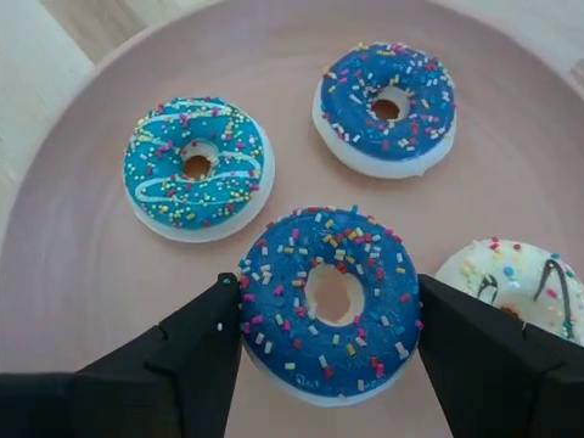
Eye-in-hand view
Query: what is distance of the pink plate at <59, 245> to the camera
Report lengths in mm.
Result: 112 mm
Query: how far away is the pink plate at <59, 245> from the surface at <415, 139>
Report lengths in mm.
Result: 109 mm
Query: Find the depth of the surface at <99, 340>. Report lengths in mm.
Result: 113 mm
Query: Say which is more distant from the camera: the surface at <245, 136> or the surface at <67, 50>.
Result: the surface at <67, 50>
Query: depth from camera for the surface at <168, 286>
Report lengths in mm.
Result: 123 mm
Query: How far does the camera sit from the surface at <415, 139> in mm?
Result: 120 mm
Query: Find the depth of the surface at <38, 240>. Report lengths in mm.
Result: 109 mm
